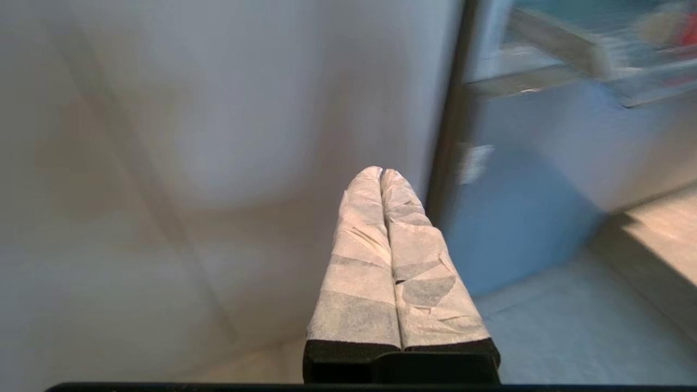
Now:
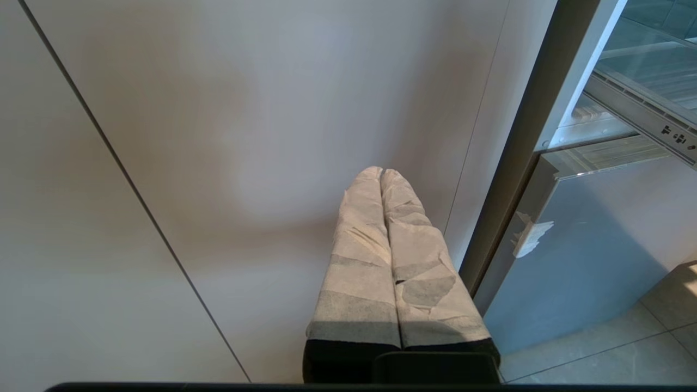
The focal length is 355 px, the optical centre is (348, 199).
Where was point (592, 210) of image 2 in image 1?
[524, 136]
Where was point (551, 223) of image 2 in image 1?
[491, 146]
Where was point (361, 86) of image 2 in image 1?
[303, 13]
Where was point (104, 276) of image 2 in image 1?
[72, 218]
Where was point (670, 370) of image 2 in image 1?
[614, 298]
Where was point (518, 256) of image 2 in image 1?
[466, 182]
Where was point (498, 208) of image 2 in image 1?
[445, 144]
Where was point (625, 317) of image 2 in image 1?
[575, 258]
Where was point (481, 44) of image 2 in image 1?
out of view
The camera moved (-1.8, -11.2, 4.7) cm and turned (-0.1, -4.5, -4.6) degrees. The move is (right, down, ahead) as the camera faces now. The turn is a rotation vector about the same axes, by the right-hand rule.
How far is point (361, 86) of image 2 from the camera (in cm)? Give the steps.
In image 1: (303, 13)
Lens distortion: small
Without the rotation = (303, 13) rotated by (0.1, 4.5, 4.6) degrees = (346, 11)
Parallax in y = 11 − 86 = -75 px
Pixels from centre = 11 − 199 = -188 px
Depth = (focal length × move down − pixels from centre × move ahead) ÷ parallax = (355 × (-11.2) − (-188) × 4.7) ÷ (-75) = (-3976 − (-883.6)) ÷ (-75) = -3092.4 ÷ (-75) = 41.2 cm
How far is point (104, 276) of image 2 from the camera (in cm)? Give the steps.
In image 1: (72, 218)
Lens distortion: small
Without the rotation = (72, 218) rotated by (0.1, 4.5, 4.6) degrees = (114, 196)
Parallax in y = 196 − 276 = -80 px
Pixels from centre = 196 − 199 = -3 px
Depth = (focal length × move down − pixels from centre × move ahead) ÷ parallax = (355 × (-11.2) − (-3) × 4.7) ÷ (-80) = (-3976 − (-14.1)) ÷ (-80) = -3961.9 ÷ (-80) = 49.5 cm
